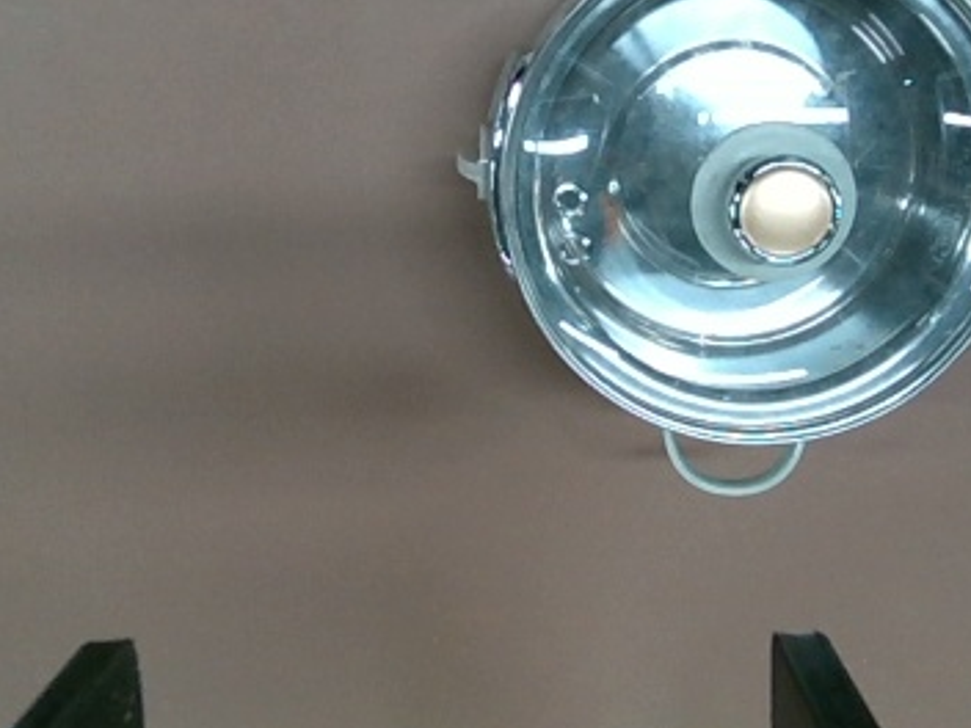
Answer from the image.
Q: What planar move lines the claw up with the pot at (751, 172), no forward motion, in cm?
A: right 10.7 / up 6.6
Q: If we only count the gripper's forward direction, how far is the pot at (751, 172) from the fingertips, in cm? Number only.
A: 29.0
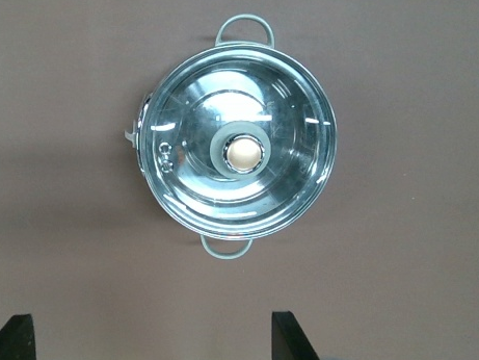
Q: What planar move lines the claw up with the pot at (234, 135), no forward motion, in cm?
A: right 7.4 / up 6.8
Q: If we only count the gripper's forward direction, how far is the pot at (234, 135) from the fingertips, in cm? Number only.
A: 29.8
